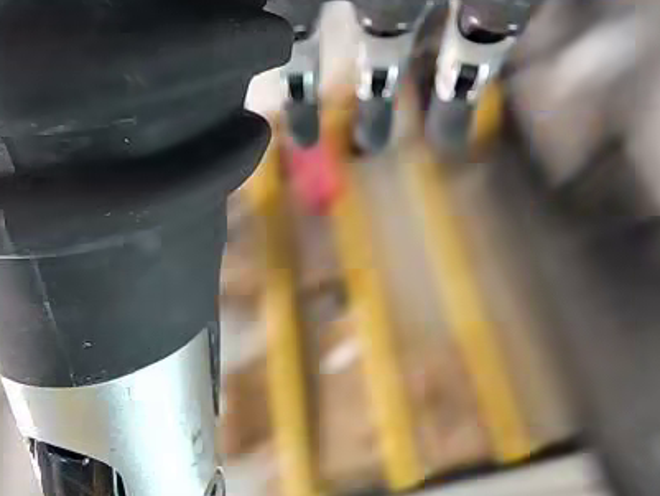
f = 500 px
Q: How much distance separates the camera from the surface at (101,388)?
1. 49 mm 2. 80 mm 3. 18 mm 4. 30 mm
A: 2.
Q: The surface at (168,210) — depth?
1. 34 mm 2. 62 mm 3. 113 mm 4. 19 mm
A: 2.
Q: What's the depth to the surface at (68,407)?
1. 80 mm 2. 37 mm
A: 1.
Q: How far does the surface at (155,338) lie from the point of view of this shot?
1. 156 mm 2. 79 mm
A: 2.
Q: In this image, which is closer: the surface at (175,149) or the surface at (92,432)?
1. the surface at (175,149) 2. the surface at (92,432)
A: 1.
